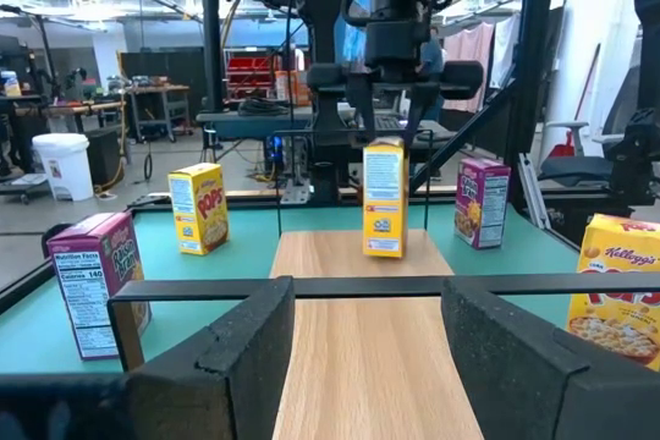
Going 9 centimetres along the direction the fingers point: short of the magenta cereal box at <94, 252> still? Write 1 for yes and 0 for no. 1
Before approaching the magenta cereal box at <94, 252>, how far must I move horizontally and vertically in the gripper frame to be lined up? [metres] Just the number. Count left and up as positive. 0.21, -0.08
